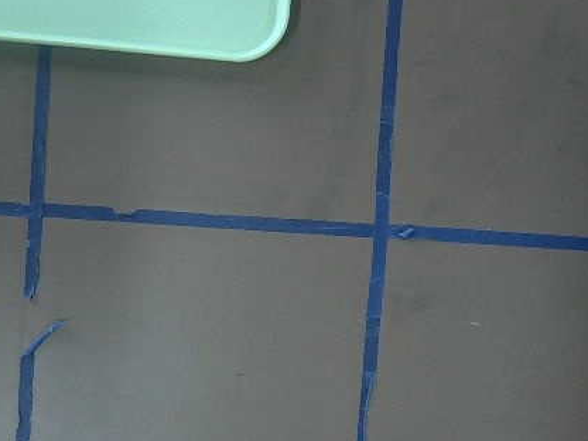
Calculate the distance from the surface at column 27, row 352 to the surface at column 419, row 160. Reply in plain English. Answer: Straight-line distance, the surface at column 27, row 352 to the surface at column 419, row 160: 30.9 cm.
depth from camera for the surface at column 437, row 201
Use a full sentence. Answer: From the viewpoint of this photo, the surface at column 437, row 201 is 46.8 cm away.
How far is the surface at column 437, row 201 located from the surface at column 348, row 67? Use a full sentence. Answer: The actual distance between the surface at column 437, row 201 and the surface at column 348, row 67 is close to 11.3 cm.
What is the depth value of the surface at column 103, row 373? Use a full sentence. Answer: The camera's distance to the surface at column 103, row 373 comes out to 45.9 cm.
How far is the surface at column 270, row 330 from where the picture was taken? Use a full sentence. Answer: The image puts the surface at column 270, row 330 at a depth of 46.3 cm.
Work out how far the surface at column 103, row 373 is from the surface at column 33, row 389. Use a full sentence. Answer: The distance separating the surface at column 103, row 373 and the surface at column 33, row 389 is roughly 5.1 cm.
Is it more than 29 cm from the camera to the surface at column 33, row 389? Yes or no? Answer: Yes.
